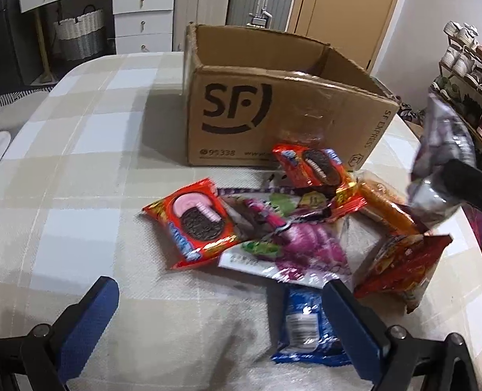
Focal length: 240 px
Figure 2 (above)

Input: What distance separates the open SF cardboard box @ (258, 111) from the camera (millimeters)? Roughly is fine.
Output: 218 mm
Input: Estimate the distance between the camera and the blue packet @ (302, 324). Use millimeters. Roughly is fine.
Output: 149 mm
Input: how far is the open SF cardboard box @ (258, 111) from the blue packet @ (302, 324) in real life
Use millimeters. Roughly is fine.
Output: 184 mm
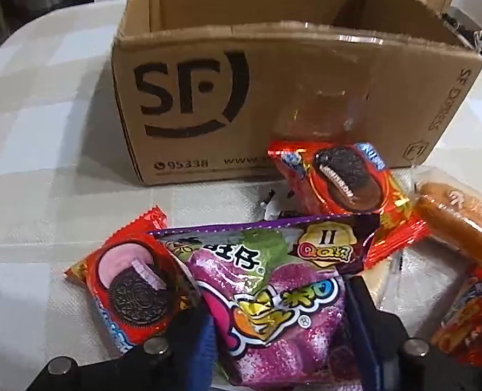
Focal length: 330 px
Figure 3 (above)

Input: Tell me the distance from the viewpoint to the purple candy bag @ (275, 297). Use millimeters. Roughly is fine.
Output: 110 mm
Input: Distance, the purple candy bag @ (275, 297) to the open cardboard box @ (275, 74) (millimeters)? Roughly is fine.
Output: 109 mm
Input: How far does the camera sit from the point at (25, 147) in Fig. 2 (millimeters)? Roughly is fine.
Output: 248 mm
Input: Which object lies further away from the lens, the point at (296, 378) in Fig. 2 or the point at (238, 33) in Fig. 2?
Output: the point at (238, 33) in Fig. 2
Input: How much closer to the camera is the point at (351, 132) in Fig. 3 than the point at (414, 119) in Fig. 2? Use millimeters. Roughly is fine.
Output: 1761 mm
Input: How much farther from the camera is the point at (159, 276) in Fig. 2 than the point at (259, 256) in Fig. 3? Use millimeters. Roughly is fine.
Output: 50 mm
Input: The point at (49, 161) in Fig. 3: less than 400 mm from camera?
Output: yes
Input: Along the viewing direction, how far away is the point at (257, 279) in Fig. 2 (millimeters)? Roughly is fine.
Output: 181 mm
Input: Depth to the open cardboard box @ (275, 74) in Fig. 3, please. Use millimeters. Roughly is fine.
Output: 161 mm
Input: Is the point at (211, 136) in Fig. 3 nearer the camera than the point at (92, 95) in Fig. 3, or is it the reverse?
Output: the point at (211, 136) in Fig. 3
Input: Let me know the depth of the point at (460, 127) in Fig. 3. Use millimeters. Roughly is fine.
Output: 274 mm
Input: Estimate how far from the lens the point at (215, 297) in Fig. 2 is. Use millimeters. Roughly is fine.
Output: 165 mm
